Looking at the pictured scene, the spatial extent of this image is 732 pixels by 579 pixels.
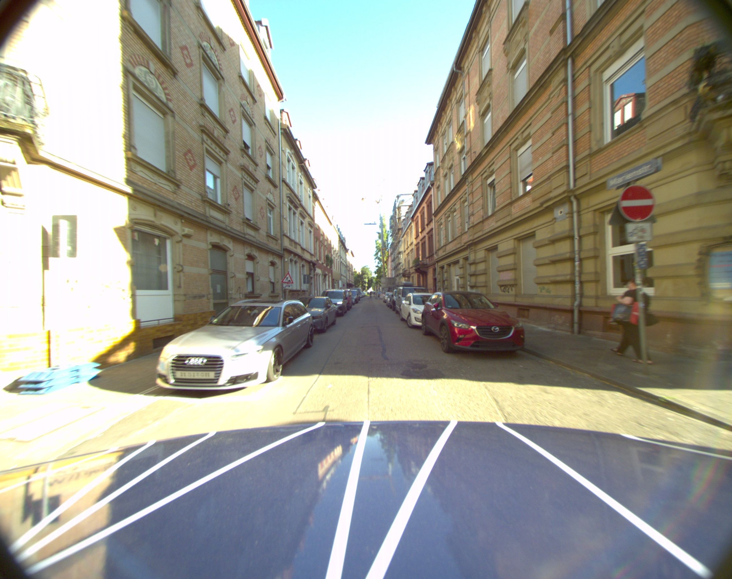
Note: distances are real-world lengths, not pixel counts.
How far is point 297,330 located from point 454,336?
3.71 metres

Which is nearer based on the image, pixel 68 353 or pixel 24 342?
pixel 24 342

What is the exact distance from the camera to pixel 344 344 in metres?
8.41

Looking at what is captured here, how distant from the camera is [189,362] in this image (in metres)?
3.93

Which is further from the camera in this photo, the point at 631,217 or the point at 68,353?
the point at 68,353

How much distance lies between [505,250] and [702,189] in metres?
6.75

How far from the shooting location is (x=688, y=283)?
16.5 feet

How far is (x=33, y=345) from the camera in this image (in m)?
4.39

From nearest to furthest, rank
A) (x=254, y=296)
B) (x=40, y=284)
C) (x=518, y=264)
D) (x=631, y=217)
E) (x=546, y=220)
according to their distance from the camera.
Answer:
(x=631, y=217) < (x=40, y=284) < (x=546, y=220) < (x=518, y=264) < (x=254, y=296)

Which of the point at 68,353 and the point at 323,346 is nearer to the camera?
the point at 68,353

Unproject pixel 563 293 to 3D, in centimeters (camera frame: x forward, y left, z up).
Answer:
(803, -613, -2)

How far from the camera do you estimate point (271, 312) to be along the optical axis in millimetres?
5889

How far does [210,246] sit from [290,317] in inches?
208

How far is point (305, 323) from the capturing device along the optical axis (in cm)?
721

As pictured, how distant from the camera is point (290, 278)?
1631 centimetres

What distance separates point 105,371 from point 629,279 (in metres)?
13.0

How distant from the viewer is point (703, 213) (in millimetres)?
4793

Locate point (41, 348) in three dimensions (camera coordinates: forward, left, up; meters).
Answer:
(4.44, 5.62, -0.97)

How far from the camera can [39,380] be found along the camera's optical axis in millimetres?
4272

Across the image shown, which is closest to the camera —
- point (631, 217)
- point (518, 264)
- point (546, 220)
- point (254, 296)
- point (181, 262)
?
point (631, 217)

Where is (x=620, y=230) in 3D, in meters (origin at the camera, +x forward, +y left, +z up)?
(4.17, -4.11, 1.00)

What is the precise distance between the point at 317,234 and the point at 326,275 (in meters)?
6.09

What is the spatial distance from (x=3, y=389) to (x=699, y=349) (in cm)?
1215
